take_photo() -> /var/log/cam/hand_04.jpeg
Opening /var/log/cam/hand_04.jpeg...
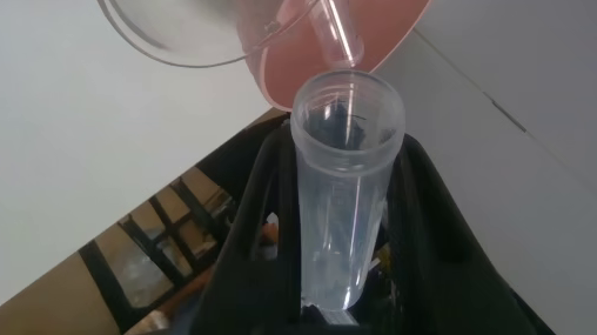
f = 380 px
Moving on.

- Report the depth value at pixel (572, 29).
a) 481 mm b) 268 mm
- b)
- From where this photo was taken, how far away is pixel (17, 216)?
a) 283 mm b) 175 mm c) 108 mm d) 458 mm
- a)
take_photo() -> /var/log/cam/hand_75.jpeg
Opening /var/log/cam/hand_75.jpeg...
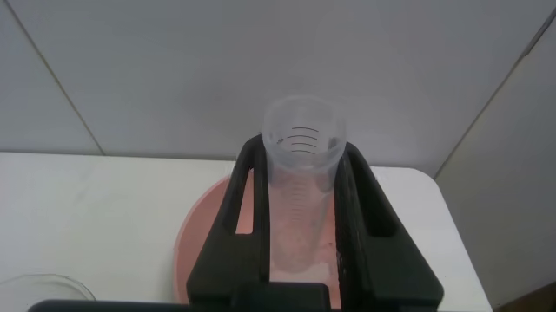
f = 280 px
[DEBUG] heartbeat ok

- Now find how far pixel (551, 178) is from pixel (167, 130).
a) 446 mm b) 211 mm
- a)
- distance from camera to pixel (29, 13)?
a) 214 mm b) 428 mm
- a)
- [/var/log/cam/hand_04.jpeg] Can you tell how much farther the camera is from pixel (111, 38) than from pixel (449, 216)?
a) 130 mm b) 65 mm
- a)
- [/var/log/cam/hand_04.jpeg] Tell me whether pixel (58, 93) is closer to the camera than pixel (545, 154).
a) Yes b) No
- a)
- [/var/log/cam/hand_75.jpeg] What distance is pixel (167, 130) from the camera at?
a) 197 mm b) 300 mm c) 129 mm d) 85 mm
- b)
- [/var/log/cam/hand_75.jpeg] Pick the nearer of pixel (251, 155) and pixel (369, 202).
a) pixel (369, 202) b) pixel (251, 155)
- a)
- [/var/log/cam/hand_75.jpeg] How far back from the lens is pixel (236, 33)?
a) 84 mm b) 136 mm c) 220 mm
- c)
